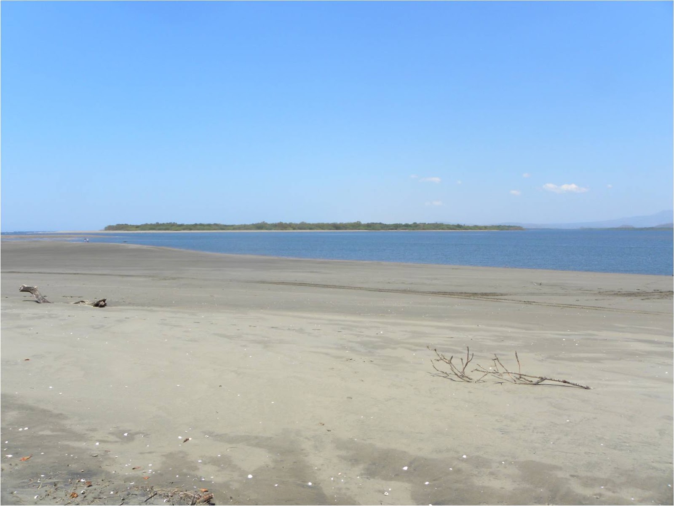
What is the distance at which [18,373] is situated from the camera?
23.1 ft

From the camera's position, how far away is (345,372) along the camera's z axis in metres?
7.51

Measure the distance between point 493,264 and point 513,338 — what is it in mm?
27051

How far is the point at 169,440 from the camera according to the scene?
519 centimetres

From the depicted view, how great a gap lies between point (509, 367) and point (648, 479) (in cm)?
338

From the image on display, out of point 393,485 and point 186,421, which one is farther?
point 186,421

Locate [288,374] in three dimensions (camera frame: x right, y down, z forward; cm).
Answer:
(-70, 177, 732)

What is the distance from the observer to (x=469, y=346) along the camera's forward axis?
9.47 metres

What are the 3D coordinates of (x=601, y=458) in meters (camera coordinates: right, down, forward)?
(2.60, 2.02, 4.94)

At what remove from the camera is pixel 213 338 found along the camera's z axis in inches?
372

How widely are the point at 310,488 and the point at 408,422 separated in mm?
1686

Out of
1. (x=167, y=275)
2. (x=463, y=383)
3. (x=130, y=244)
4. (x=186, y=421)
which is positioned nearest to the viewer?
(x=186, y=421)

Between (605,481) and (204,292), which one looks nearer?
(605,481)

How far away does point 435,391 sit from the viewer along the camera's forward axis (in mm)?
6742

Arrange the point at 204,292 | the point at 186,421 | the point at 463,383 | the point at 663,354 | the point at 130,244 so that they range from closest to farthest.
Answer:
the point at 186,421, the point at 463,383, the point at 663,354, the point at 204,292, the point at 130,244

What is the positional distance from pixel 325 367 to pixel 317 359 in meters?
0.45

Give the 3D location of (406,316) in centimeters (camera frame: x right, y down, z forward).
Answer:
(181, 167, 1313)

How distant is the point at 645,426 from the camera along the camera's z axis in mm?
5652

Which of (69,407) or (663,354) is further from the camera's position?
(663,354)

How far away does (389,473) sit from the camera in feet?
15.3

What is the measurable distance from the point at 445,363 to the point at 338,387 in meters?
2.15

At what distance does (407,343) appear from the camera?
9.62m

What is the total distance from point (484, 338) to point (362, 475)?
6343 mm
